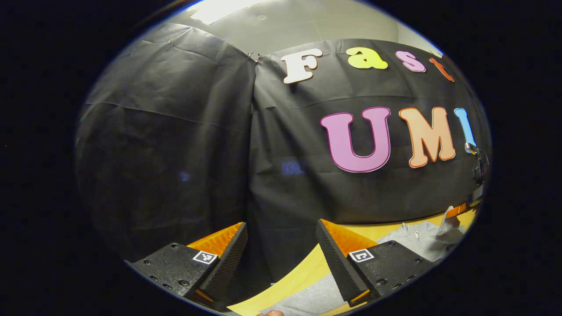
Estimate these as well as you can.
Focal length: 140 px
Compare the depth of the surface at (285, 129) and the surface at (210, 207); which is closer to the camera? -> surface at (210, 207)
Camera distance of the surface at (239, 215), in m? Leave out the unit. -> 0.572
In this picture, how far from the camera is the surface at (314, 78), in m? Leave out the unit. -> 0.646
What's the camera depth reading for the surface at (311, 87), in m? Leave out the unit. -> 0.655
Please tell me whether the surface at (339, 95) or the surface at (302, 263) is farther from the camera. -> surface at (339, 95)
